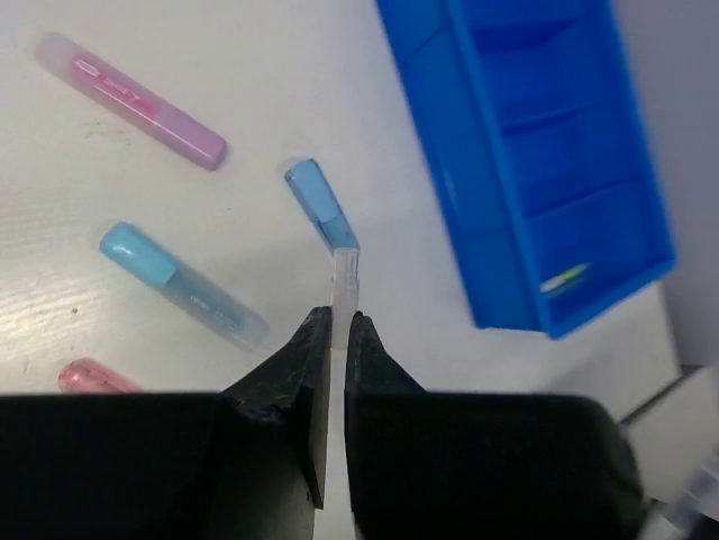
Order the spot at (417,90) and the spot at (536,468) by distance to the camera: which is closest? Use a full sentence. Of the spot at (417,90) and the spot at (536,468), the one in front from the camera's view is the spot at (536,468).
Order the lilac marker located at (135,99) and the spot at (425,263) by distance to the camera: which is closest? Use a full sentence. Of the lilac marker located at (135,99) and the spot at (425,263), the one in front from the camera's view is the lilac marker located at (135,99).
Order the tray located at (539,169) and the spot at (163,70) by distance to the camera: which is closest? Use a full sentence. Of the tray located at (539,169) and the spot at (163,70), the one in front from the camera's view is the spot at (163,70).
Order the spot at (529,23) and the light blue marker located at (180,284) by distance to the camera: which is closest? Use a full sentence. Of the spot at (529,23) and the light blue marker located at (180,284), the one in front from the camera's view is the light blue marker located at (180,284).
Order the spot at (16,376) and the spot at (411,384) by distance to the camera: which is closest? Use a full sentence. Of the spot at (16,376) and the spot at (411,384), the one in front from the camera's view is the spot at (411,384).
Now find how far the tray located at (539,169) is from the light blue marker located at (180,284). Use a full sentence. The distance of the light blue marker located at (180,284) from the tray located at (539,169) is about 36.5 cm.
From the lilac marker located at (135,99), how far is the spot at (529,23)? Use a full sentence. Measured point to point, the lilac marker located at (135,99) and the spot at (529,23) are 33.6 cm apart.
